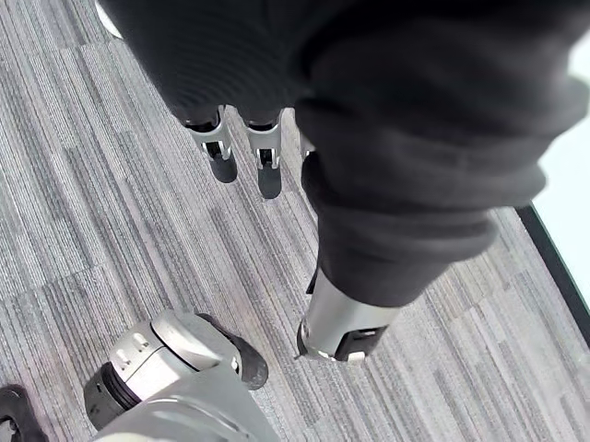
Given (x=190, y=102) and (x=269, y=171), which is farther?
(x=269, y=171)

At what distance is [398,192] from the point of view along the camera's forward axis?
0.061 m

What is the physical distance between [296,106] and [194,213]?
1.917 ft

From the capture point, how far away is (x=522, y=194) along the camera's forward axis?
0.062 metres

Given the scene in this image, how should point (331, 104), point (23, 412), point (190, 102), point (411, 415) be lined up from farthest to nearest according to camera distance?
point (411, 415)
point (23, 412)
point (190, 102)
point (331, 104)

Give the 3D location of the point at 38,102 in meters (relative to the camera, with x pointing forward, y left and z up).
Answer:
(0.574, 0.548, 0.266)

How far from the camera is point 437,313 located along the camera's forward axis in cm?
72.2

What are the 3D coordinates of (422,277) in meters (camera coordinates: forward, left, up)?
(0.076, -0.032, -0.013)

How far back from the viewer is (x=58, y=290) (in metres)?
0.520

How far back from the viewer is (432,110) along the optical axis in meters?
0.051

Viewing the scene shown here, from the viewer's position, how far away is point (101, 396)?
0.805ft

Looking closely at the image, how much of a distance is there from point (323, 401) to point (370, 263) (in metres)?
0.628

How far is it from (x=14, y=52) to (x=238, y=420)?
0.856 m

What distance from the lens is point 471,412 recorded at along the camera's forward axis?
693mm

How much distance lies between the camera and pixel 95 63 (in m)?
0.617

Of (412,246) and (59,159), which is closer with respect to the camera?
(412,246)

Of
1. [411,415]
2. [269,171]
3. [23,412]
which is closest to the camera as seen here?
[269,171]

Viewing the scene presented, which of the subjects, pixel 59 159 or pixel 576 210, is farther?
pixel 576 210

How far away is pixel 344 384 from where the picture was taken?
24.29 inches

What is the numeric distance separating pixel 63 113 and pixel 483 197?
786 millimetres

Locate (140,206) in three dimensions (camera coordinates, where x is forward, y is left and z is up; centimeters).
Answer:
(58.2, 33.8, 5.1)

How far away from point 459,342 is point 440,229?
2.634ft

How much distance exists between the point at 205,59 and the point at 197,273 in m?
0.563
